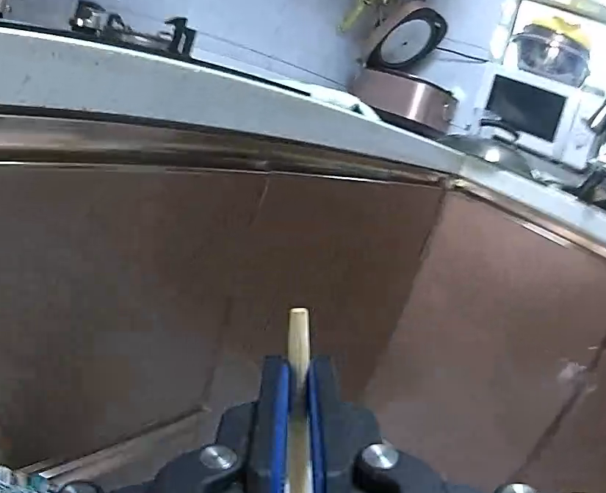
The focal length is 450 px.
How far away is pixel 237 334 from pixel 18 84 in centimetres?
38.0

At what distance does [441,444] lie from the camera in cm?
98.1

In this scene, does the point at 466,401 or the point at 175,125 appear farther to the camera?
the point at 466,401

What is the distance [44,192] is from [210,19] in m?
0.83

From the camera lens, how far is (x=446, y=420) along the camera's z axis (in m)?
0.97

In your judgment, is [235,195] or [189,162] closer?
[189,162]

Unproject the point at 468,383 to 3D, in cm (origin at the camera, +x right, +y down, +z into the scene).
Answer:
(37.3, 30.9, 93.6)

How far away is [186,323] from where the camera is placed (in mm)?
443

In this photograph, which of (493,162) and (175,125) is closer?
(175,125)

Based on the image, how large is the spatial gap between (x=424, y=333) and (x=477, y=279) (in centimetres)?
17.7

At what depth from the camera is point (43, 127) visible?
9.52 inches

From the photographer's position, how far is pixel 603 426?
75.0 centimetres

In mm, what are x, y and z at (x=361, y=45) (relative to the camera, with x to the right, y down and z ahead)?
(194, -672, 1393)

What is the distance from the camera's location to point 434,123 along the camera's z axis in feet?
4.17

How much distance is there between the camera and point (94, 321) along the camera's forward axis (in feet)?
1.13

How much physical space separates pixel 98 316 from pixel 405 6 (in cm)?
128.4

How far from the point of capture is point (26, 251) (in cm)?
26.7

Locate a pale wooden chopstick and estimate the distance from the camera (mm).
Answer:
[299,491], 114 mm
